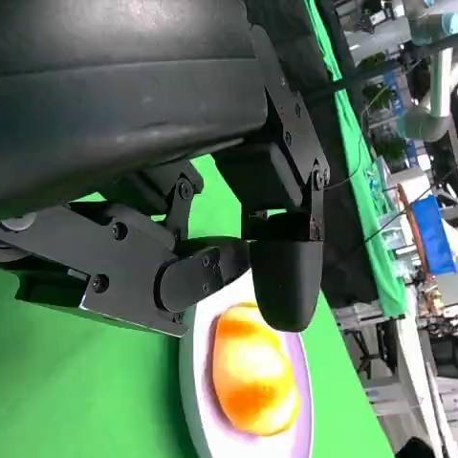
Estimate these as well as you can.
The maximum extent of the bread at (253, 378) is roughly 96 mm.
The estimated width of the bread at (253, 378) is 58 mm.
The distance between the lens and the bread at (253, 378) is 256 mm.
